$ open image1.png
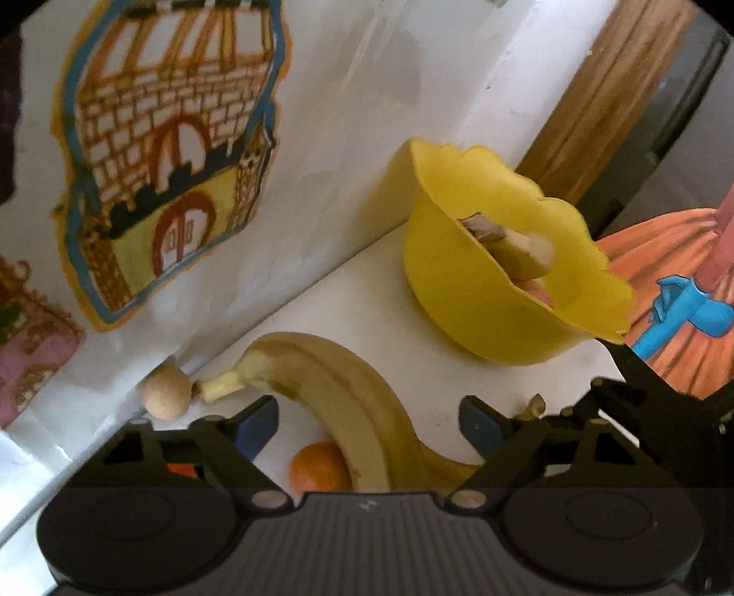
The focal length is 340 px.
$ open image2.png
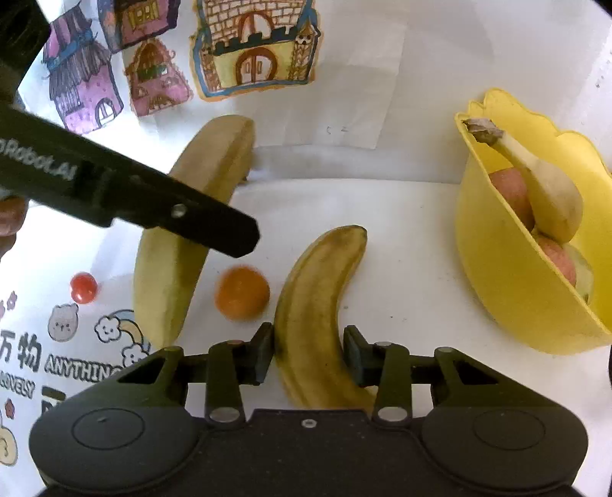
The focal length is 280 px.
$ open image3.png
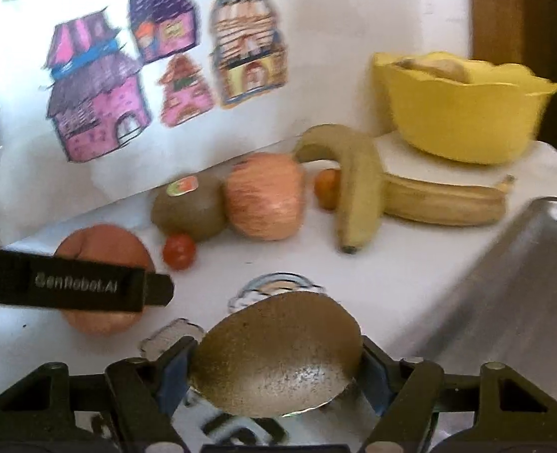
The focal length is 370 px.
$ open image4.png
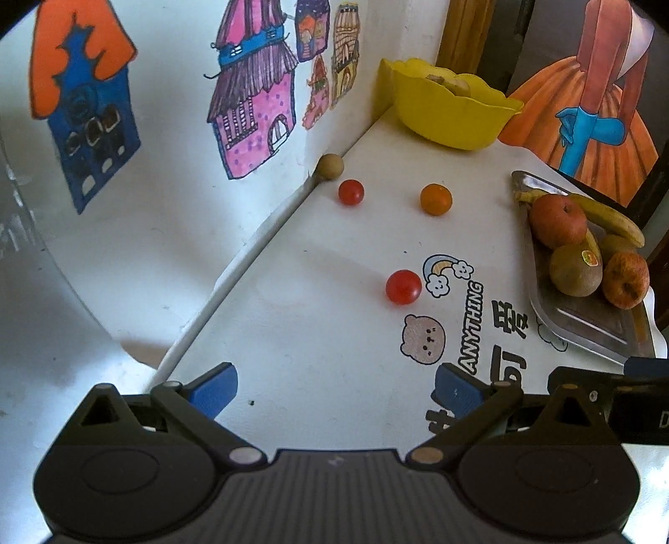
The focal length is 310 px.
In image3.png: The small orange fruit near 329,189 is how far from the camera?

29.6 cm

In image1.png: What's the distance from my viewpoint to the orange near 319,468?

14.3 cm

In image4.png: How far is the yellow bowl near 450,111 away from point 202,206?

34.0 cm

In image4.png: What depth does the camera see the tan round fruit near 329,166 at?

29.1 cm

